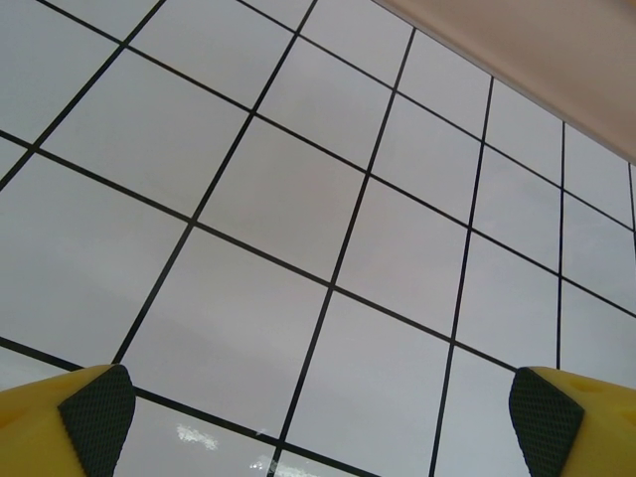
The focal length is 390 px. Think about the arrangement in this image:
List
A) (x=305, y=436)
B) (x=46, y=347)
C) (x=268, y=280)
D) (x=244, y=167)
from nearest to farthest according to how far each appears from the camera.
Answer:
(x=46, y=347)
(x=305, y=436)
(x=268, y=280)
(x=244, y=167)

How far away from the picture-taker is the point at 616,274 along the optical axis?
375 mm

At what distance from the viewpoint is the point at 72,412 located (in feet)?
0.239

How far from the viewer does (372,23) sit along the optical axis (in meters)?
0.379

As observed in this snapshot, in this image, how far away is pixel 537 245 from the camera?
35.0 cm

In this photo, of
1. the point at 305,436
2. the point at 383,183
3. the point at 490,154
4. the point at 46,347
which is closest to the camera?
the point at 46,347

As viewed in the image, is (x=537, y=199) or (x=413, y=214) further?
(x=537, y=199)

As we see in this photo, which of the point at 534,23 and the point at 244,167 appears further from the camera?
the point at 534,23

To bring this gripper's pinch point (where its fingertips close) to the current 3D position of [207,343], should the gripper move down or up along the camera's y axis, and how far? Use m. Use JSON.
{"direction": "down", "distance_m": 0.025}

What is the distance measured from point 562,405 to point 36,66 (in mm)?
318

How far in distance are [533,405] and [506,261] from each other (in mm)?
271

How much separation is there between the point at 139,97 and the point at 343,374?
22.7 cm

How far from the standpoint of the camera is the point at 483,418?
27.0 centimetres

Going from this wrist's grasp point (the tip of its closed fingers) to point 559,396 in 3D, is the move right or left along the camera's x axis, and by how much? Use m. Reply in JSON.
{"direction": "right", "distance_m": 0.046}

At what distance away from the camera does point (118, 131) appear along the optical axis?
0.251 metres

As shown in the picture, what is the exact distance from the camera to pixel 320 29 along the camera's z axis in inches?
13.82

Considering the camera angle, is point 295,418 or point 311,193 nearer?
point 295,418

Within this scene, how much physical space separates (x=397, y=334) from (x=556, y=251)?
0.635ft

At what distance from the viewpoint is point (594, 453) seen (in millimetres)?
67

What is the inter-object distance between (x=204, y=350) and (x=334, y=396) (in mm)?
83

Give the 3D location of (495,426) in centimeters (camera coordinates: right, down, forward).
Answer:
(12.5, 12.9, 27.1)

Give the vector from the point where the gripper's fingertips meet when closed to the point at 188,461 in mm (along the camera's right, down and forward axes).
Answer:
(-67, 80, 107)

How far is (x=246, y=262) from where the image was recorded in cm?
25.0

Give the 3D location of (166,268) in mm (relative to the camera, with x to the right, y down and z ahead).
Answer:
(-88, 16, 231)

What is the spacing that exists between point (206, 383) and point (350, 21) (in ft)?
1.106

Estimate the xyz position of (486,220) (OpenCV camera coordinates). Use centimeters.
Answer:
(14.8, -1.8, 34.0)

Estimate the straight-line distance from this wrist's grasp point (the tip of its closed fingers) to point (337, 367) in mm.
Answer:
160
